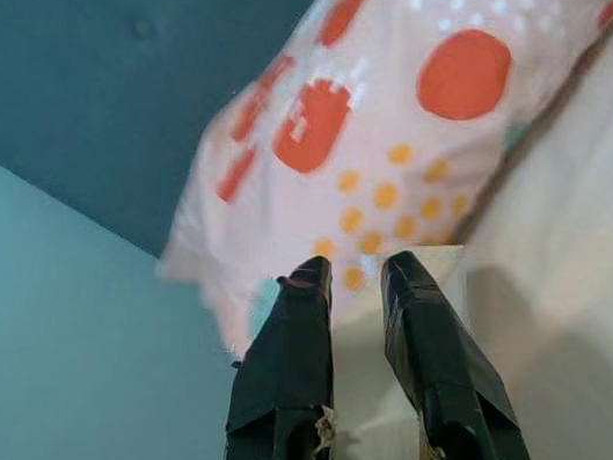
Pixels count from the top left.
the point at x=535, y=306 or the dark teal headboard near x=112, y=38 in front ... The point at x=535, y=306
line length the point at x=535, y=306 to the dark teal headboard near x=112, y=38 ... 531 mm
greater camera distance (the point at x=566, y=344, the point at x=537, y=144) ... The point at x=537, y=144
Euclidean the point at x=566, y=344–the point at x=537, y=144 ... 152 mm
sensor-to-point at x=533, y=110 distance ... 296 mm
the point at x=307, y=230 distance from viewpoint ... 305 mm
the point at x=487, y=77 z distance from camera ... 280 mm
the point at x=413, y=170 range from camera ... 286 mm
